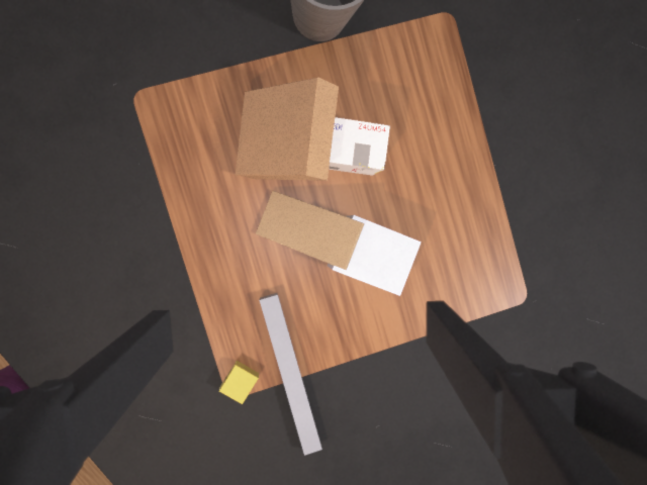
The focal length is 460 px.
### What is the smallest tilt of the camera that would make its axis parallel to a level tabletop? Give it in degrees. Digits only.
83

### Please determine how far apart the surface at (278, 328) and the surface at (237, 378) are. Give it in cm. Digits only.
6.2

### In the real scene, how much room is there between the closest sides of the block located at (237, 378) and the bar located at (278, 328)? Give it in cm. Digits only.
2.2

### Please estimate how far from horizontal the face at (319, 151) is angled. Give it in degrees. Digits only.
39

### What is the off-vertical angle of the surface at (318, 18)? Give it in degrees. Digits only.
7

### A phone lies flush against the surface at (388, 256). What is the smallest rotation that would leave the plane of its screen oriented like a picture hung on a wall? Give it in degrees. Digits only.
90

